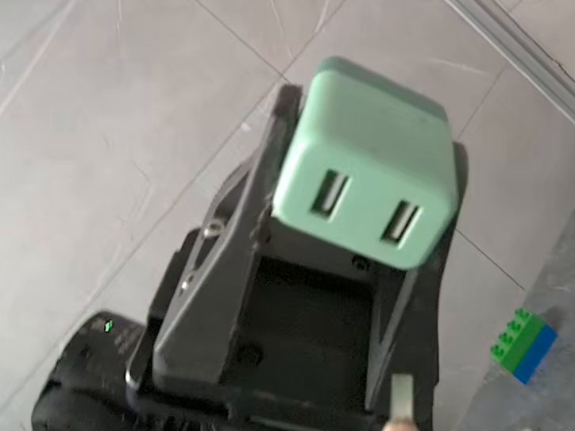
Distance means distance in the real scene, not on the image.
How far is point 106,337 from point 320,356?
0.128 meters

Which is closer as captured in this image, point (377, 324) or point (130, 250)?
point (377, 324)

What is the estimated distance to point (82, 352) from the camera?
0.869ft

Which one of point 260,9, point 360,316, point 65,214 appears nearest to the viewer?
point 360,316

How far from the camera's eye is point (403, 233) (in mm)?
124

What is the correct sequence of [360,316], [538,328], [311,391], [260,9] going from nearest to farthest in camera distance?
[311,391] < [360,316] < [538,328] < [260,9]

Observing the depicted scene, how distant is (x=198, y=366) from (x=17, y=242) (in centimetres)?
57.7

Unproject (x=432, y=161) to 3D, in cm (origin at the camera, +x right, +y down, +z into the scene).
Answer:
(3.5, -1.2, 12.2)

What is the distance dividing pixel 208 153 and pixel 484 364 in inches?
18.24

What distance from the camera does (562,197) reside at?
2.561 ft

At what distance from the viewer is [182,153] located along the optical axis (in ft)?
2.341

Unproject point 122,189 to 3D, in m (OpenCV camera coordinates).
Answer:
(-0.187, -0.032, 0.698)

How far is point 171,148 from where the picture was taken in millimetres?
712

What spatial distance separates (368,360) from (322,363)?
16 mm

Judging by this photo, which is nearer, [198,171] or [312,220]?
[312,220]

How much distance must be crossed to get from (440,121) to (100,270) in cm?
60.6

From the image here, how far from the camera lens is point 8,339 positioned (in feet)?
2.176

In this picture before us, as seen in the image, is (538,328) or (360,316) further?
(538,328)

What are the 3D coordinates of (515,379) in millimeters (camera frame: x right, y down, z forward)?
(260, 175, 577)

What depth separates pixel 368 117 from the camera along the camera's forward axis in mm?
125

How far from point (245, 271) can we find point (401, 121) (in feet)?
0.185

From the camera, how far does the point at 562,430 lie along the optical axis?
0.460 m

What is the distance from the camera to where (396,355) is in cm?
15.6
